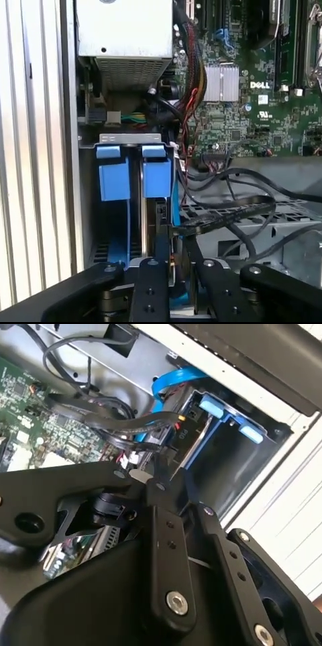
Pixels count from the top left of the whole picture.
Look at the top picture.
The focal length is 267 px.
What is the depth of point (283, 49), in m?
0.322
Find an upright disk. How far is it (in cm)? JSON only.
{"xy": [156, 180], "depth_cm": 19.5}
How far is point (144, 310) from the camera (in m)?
0.077
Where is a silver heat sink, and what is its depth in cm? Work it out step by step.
Position in the image: (221, 84)
Opposite edges: (220, 101), (222, 63)
Size in the image = √((222 − 220)² + (101 − 63)²) = 38 px
True size ≈ 4.7 cm
Depth = focal length × true size ÷ size in the image = 267 × 4.7 ÷ 38 = 33.0 cm
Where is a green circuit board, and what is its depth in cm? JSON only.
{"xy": [287, 120], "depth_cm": 34.8}
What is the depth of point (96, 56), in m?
0.172
